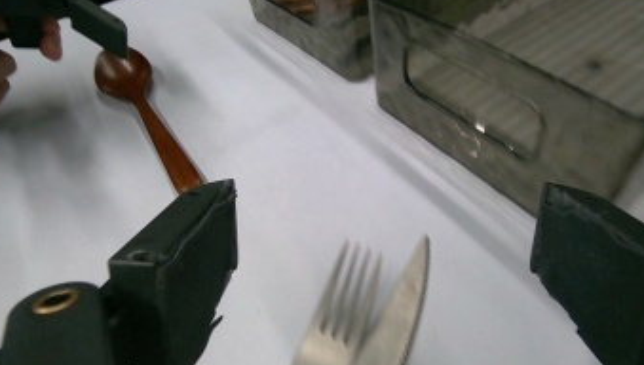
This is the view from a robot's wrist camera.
Along the viewing direction, how far away is the fork at (340, 324)? Answer in m.
=> 0.18 metres
Could you estimate how far pixel (475, 257) is from the camera? Answer in m.
=> 0.19 metres
Seen from the camera, which is farther off, pixel (227, 31) or pixel (12, 189)?
=> Pixel (227, 31)
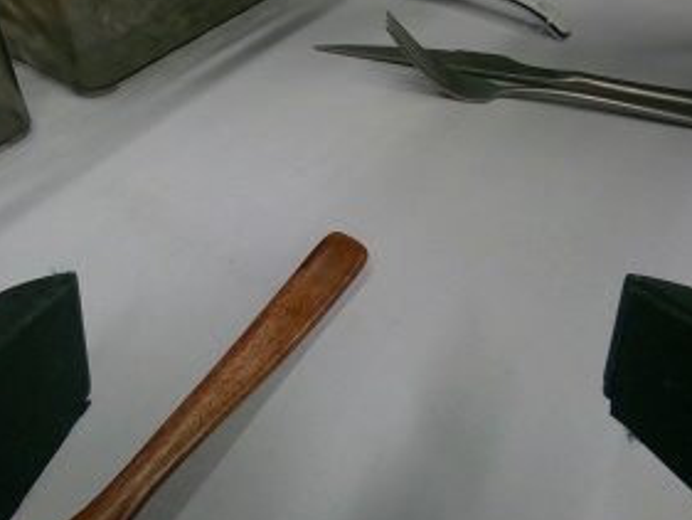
Along the viewing direction, how far away is pixel (476, 299)? Answer in m.
=> 0.18 metres
Could you estimate how far pixel (119, 398) is from the camera? Answer in m.
=> 0.14 metres
Seen from the camera, which is farther off, pixel (294, 1) or the wooden spoon at (252, 361)?
=> Pixel (294, 1)
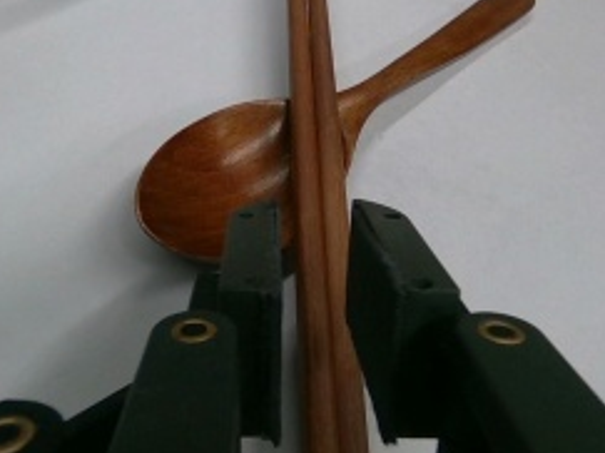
Along the viewing direction, how far away is the spoon at (212, 175)? Answer in m.
=> 0.13 metres
Could you estimate how far the chopsticks at (312, 63) is from the camera? Answer in m.
=> 0.17 metres
Seen from the camera, which is farther off, pixel (474, 207) or pixel (436, 332)?
=> Pixel (474, 207)
